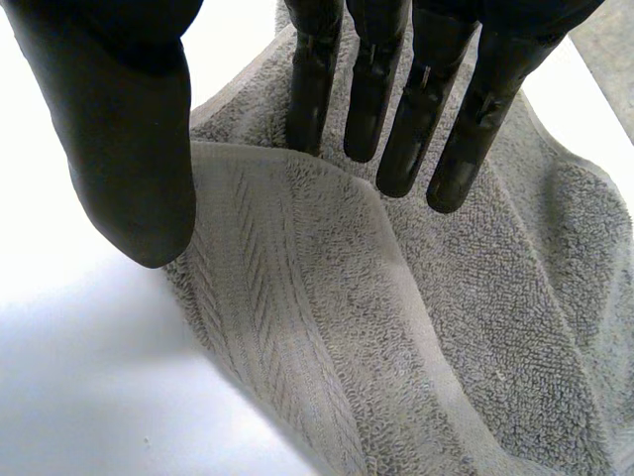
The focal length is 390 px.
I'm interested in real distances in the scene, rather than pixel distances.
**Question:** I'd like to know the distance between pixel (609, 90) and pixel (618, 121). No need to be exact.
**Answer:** About 6 cm apart.

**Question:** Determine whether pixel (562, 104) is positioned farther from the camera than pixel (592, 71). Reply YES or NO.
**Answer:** NO

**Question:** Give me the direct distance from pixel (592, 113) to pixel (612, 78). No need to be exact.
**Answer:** 13 cm or so.

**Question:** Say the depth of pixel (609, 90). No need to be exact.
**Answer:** The camera is 65 cm from pixel (609, 90).

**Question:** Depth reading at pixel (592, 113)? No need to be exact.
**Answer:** I'd say 58 cm.

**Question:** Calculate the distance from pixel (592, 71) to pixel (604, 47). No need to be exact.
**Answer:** 4 cm

